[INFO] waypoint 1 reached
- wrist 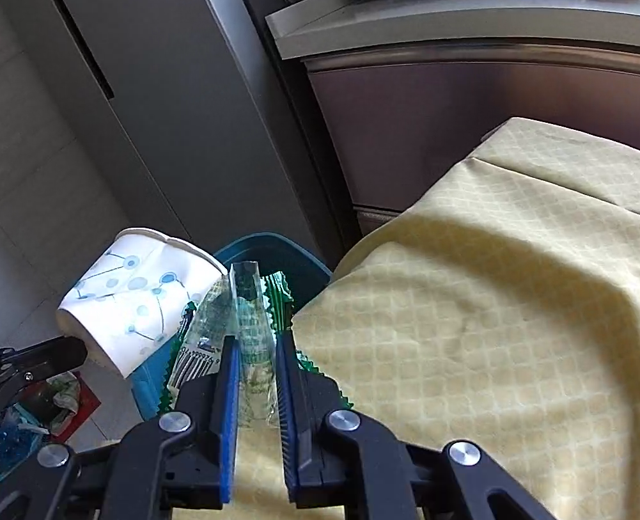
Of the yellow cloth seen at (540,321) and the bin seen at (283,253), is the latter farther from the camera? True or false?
true
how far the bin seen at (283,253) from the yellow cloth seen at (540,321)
0.262 m
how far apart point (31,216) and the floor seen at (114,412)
0.773 m
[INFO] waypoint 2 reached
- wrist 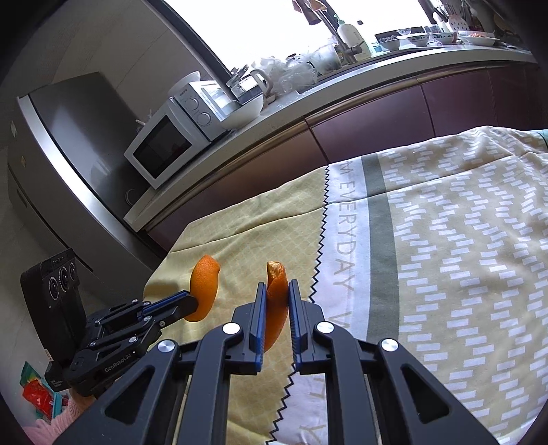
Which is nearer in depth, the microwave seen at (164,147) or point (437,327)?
point (437,327)
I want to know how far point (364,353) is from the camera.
0.069 m
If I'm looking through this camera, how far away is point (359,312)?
0.138 m
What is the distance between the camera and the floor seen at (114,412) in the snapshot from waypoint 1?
1.215 m
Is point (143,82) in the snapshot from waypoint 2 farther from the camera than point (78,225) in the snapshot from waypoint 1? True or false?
false
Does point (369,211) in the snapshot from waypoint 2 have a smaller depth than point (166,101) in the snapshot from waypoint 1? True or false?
true
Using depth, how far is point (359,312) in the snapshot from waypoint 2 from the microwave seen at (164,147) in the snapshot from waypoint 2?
0.856 m
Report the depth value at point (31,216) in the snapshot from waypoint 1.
1.079 m
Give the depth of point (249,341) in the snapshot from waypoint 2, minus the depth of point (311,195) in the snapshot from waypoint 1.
-0.693 m
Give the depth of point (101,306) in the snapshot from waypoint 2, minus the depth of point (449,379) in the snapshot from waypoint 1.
0.920 m
